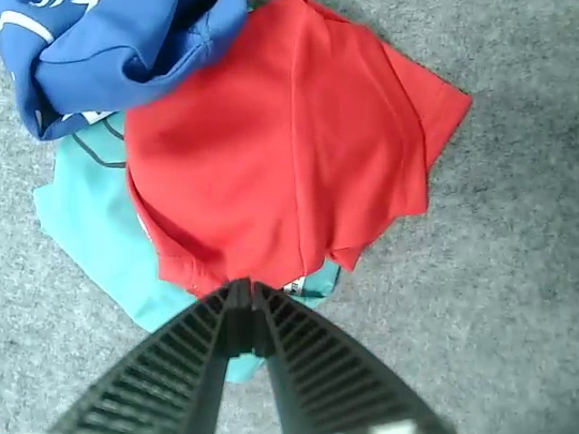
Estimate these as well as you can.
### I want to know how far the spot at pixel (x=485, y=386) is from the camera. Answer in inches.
around 10.2 inches

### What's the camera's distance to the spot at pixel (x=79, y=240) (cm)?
around 26.0 centimeters

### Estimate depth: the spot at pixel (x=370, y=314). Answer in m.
around 0.271 meters

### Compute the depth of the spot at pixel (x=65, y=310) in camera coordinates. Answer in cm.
around 30.6 centimeters

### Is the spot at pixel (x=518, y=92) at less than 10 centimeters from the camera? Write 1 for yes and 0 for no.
0

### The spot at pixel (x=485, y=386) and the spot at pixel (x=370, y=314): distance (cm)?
around 6.9 centimeters

